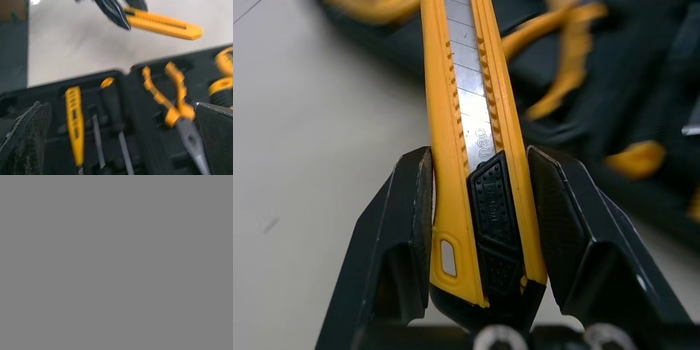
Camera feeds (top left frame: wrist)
Query: Of the point at (230,129) and the point at (119,47), which one is farther from the camera? Format: JSON
Result: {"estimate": "point at (119,47)"}
Query: what depth is the point at (82,39) at
[centimetres] No need to be exact. Format: JSON
Result: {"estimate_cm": 38}
Query: Is the point at (10,92) or is the point at (84,138) the farther one from the camera? Format: JSON
Result: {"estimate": "point at (10,92)"}
Query: how far away is the point at (62,38) from the camera in this shot
[centimetres] No need to be exact. Format: JSON
Result: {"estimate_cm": 39}
Query: distance from camera to the yellow tester seen at (74,127)? [centimetres] No need to be exact. Format: JSON
Result: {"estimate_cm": 24}
Query: How far does the camera sit from the point at (24,113)? [centimetres] No need to be exact. Format: JSON
Result: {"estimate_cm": 8}
